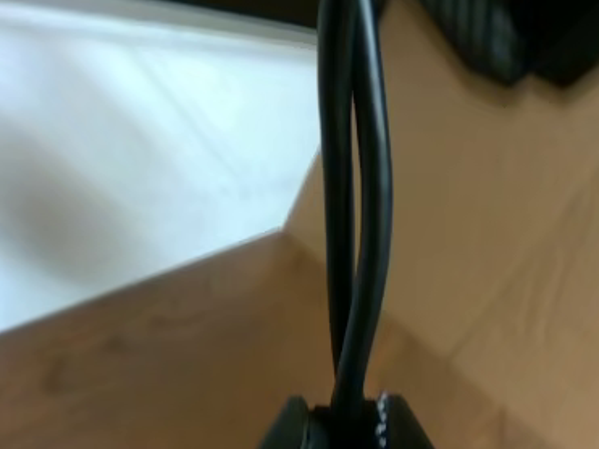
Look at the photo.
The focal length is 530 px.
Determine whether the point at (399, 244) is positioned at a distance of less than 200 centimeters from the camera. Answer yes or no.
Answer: yes
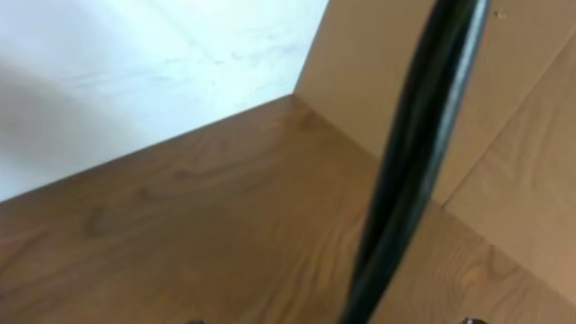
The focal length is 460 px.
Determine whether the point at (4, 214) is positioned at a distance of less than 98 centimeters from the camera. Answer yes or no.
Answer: yes
